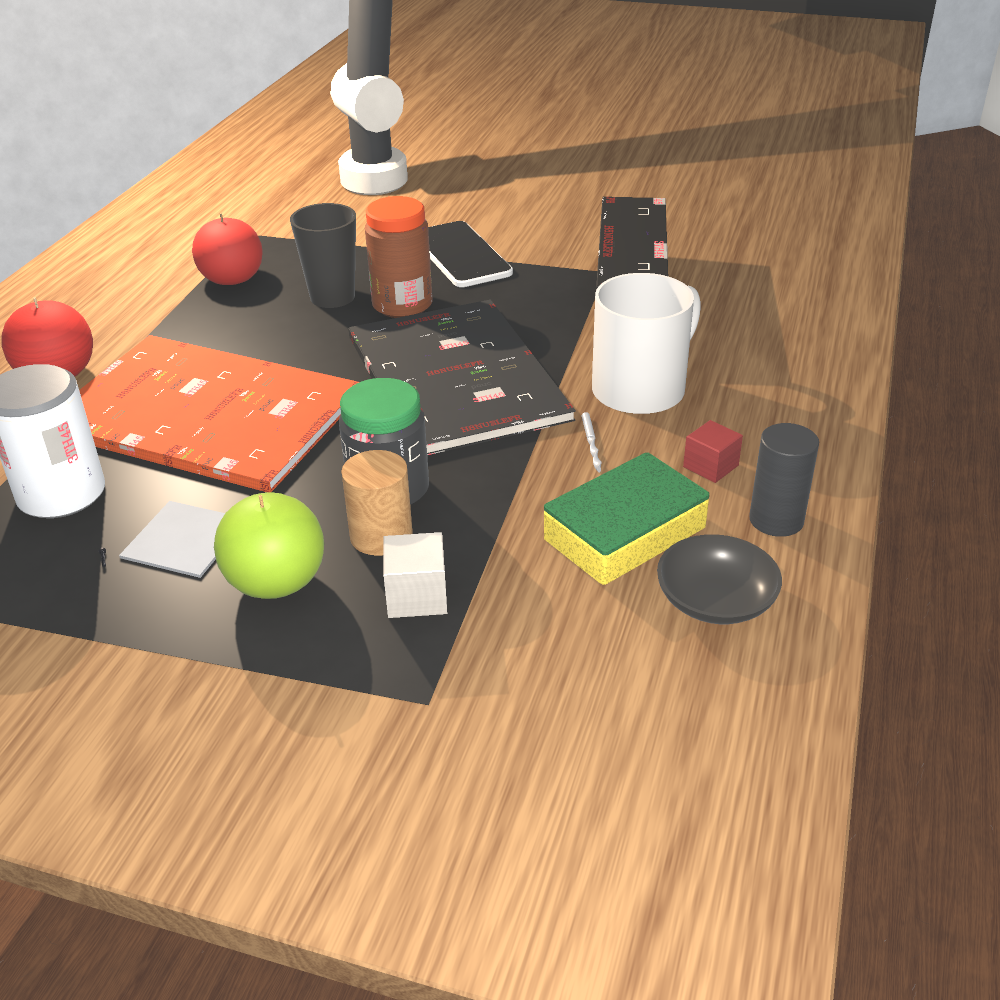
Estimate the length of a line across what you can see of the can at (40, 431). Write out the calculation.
Actual size ~ 12.6 cm
Opposite edges: (22, 366), (65, 515)
Size in pixels = sqrt((65 - 22)**2 + (515 - 366)**2) = 155 px
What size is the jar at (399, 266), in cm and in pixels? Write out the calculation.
Actual size ~ 12.1 cm
Opposite edges: (393, 196), (404, 315)
Size in pixels = sqrt((404 - 393)**2 + (315 - 196)**2) = 120 px
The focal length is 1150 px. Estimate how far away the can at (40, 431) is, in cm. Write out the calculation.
Depth = focal length * actual size / size in pixels = 1150 * 12.6 / 155 = 93.5 cm
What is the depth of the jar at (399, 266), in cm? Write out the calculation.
Depth = focal length * actual size / size in pixels = 1150 * 12.1 / 120 = 116.0 cm
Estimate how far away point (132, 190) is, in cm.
149.6
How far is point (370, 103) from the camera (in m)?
1.402
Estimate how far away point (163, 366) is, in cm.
113.2
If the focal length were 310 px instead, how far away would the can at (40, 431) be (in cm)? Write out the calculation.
Depth = focal length * actual size / size in pixels = 310 * 12.6 / 155 = 25.2 cm
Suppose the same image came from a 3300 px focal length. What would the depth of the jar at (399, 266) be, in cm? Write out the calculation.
Depth = focal length * actual size / size in pixels = 3300 * 12.1 / 120 = 332.8 cm
